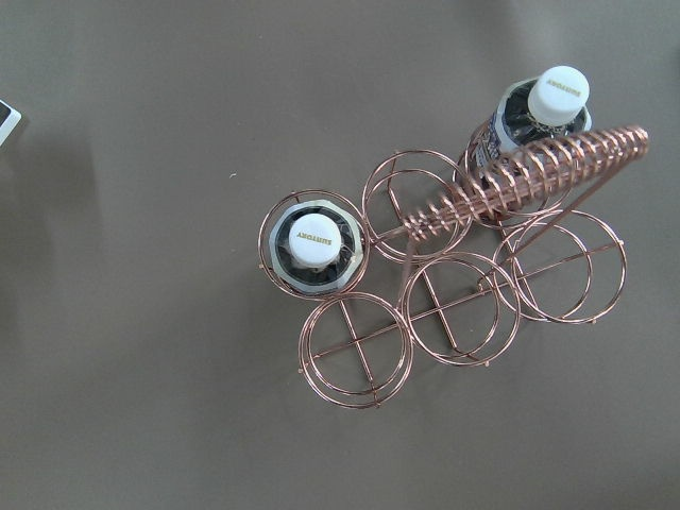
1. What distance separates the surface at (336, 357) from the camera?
Estimated at 48.3 centimeters.
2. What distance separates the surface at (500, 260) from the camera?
Estimated at 49.1 centimeters.
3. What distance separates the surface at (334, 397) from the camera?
Estimated at 48.0 centimeters.
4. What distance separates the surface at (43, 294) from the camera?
Estimated at 49.7 centimeters.
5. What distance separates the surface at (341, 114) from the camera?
Estimated at 50.8 centimeters.
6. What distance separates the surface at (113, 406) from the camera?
Estimated at 48.3 centimeters.
